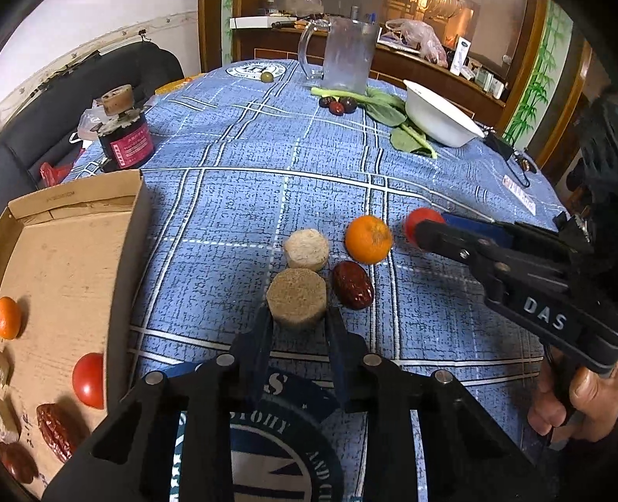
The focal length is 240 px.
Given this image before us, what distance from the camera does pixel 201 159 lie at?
0.21 meters

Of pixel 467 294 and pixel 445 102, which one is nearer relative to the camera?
pixel 467 294

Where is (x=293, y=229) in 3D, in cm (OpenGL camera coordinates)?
(-1.1, 1.6, -17.2)

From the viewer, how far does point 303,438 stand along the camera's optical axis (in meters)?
0.10

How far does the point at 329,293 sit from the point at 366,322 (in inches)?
1.15

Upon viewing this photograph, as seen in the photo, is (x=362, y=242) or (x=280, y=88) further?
(x=280, y=88)

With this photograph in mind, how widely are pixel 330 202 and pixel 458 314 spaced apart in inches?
5.31

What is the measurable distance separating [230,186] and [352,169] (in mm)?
116

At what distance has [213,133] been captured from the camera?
234mm

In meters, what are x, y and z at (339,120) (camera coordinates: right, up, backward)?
(0.043, 0.175, -0.287)

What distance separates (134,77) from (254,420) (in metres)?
1.24

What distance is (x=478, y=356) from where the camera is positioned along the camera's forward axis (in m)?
0.13

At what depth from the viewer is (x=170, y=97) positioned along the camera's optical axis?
29.0cm

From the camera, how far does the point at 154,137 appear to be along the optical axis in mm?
227

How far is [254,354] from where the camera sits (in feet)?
0.27

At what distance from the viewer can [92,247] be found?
131 mm

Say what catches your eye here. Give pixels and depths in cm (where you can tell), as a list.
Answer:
- brown cake-like puck (296, 297): 11.1 cm
- blue checked tablecloth (240, 161): 20.9 cm
- orange (368, 239): 14.8 cm
- open cardboard box (69, 247)
- paler puck (306, 249): 14.6 cm
- wrinkled red date (353, 284): 13.6 cm

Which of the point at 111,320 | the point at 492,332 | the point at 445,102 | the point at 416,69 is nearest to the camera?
the point at 111,320
